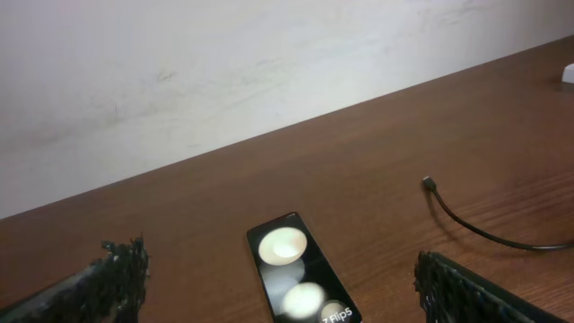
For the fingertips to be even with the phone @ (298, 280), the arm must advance 14.0 centimeters.
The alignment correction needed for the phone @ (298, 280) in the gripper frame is 1.1 centimeters to the right and 16.3 centimeters down.
